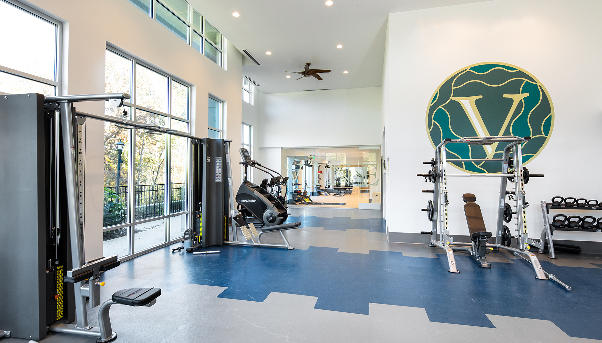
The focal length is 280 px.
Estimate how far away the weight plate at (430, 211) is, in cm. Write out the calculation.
Edge pixels: (432, 201), (429, 220)
True size ≈ 33.6 cm
Size in pixels = √((432 − 429)² + (220 − 201)²) = 19 px
Depth = focal length × true size ÷ size in pixels = 280 × 33.6 ÷ 19 = 495.2 cm
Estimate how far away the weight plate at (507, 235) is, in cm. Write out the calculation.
Edge pixels: (507, 226), (505, 245)
True size ≈ 31.2 cm
Size in pixels = √((507 − 505)² + (245 − 226)²) = 19 px
Depth = focal length × true size ÷ size in pixels = 280 × 31.2 ÷ 19 = 459.8 cm
